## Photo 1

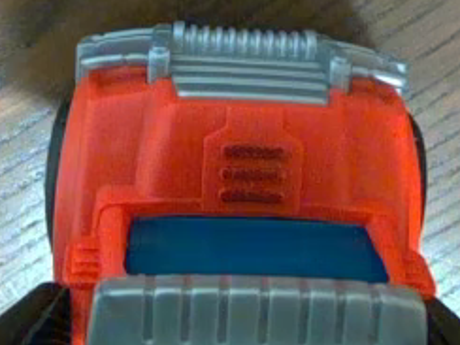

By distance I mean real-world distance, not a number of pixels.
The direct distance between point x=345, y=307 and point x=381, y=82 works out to 0.04 m.
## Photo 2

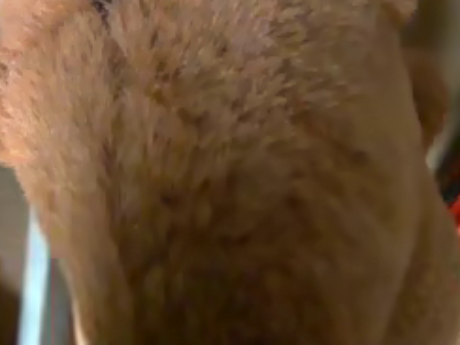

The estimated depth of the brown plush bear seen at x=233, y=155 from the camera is 0.07 m.
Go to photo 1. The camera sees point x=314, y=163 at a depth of 0.09 m.
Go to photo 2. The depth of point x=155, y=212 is 0.07 m.
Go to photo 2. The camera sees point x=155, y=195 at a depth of 0.07 m.
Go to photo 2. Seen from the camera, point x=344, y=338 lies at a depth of 0.07 m.
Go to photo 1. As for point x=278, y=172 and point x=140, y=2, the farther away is point x=140, y=2.
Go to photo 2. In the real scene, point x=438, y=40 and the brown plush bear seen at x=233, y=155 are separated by 0.16 m, point to point.
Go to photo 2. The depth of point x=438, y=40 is 0.21 m.
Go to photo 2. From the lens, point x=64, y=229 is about 0.08 m away.
